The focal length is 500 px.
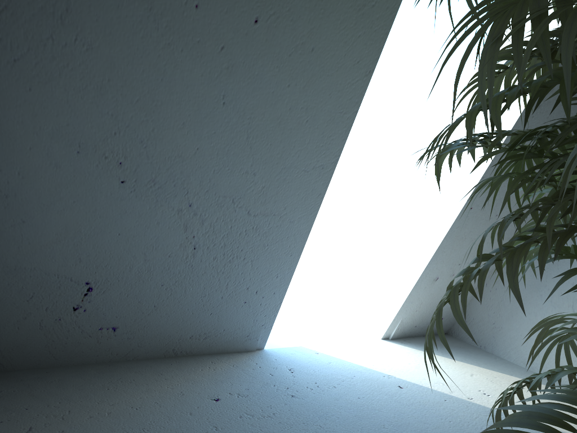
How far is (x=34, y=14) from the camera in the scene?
1.18 meters

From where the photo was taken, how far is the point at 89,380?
6.39ft

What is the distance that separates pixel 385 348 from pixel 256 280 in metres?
0.87

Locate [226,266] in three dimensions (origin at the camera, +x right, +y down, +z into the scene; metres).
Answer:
(-0.24, 0.20, 1.95)

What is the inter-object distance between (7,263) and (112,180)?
0.48 metres

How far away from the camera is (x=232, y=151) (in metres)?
1.60

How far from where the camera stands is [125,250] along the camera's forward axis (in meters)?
1.75

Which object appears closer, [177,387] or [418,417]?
[418,417]

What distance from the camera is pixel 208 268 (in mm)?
1929

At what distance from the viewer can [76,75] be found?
1303mm

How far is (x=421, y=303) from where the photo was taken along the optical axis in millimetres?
2542

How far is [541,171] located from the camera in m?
0.65

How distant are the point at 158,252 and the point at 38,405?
66cm

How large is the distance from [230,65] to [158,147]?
1.11 ft

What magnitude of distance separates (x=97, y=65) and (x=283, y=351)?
1.59 meters

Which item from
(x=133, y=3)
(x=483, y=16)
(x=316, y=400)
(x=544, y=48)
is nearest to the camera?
(x=544, y=48)

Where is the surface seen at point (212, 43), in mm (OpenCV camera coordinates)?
(-204, -466, 1348)

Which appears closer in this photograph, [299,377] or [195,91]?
[195,91]

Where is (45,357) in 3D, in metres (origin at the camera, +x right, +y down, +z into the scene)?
(-0.98, 0.57, 2.01)

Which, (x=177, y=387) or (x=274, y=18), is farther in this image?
(x=177, y=387)

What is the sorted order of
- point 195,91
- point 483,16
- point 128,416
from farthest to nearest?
point 128,416 > point 195,91 > point 483,16

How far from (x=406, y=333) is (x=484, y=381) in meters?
0.60

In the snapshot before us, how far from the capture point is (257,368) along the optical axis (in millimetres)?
2166
